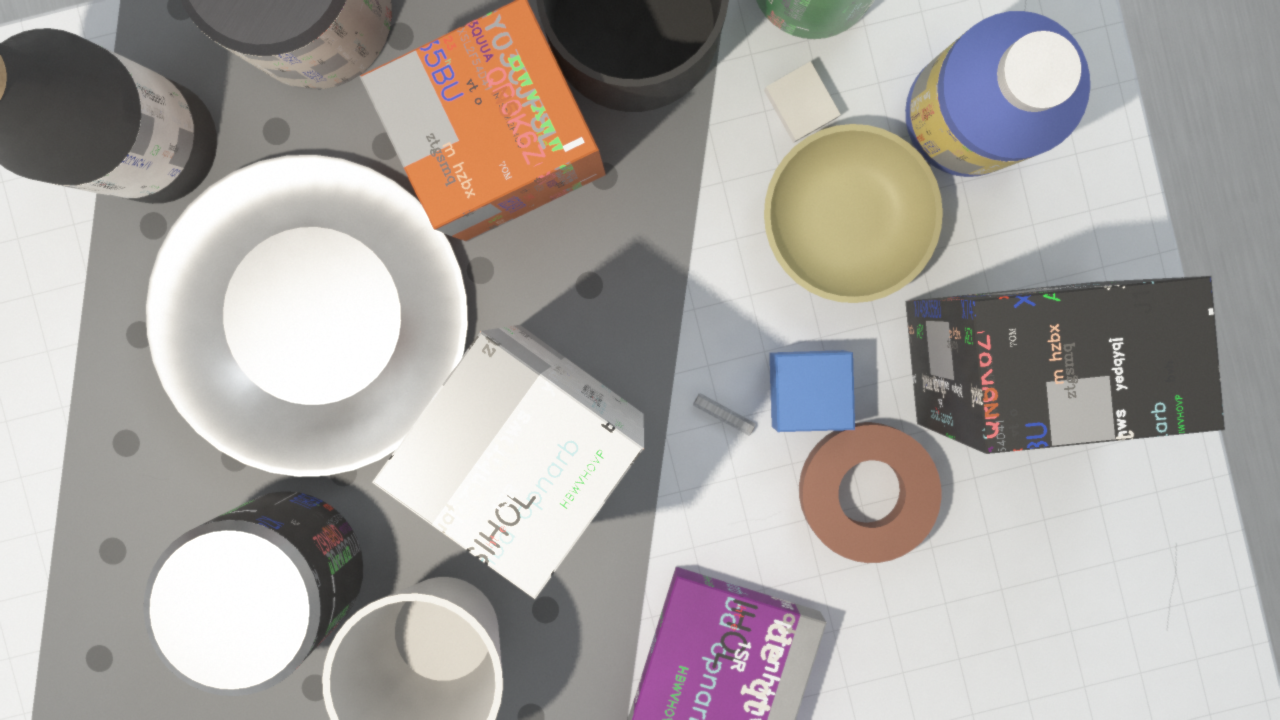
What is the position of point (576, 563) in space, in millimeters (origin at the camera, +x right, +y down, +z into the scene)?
(-31, 99, 764)

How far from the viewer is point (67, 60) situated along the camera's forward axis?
596 millimetres

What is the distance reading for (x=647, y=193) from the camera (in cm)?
75.7

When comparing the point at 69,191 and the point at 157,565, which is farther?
the point at 69,191

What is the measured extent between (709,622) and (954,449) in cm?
14.6

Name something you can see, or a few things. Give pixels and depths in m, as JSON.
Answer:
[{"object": "can", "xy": [252, 592], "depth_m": 0.654}, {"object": "block", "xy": [812, 391], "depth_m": 0.726}]

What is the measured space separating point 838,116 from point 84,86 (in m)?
0.340

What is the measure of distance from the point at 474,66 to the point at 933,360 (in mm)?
239

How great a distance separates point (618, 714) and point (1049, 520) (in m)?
0.229

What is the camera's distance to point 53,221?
29.89 inches

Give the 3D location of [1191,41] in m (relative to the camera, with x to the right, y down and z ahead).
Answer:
(0.540, -0.312, 1.543)

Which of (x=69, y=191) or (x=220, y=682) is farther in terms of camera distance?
(x=69, y=191)

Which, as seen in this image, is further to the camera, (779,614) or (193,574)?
(779,614)

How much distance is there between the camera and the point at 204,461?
30.01 inches

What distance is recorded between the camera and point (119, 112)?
0.618 m

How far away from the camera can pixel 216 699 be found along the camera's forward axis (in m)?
0.766

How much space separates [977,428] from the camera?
24.39 inches

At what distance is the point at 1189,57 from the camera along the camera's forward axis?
5.065 ft
